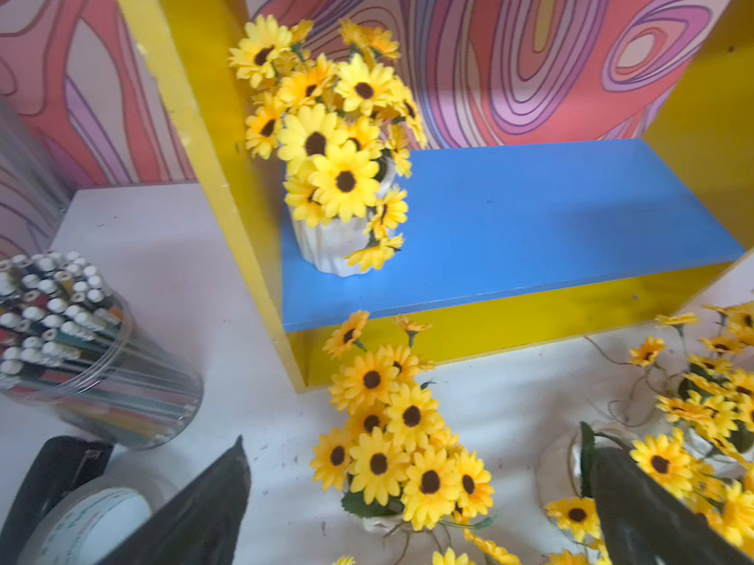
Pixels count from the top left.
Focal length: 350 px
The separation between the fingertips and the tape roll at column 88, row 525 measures 38 centimeters.
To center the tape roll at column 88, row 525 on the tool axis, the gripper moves 28 centimeters to the left and 23 centimeters down.
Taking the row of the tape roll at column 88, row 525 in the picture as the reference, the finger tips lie above it.
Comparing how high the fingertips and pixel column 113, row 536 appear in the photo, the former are higher.
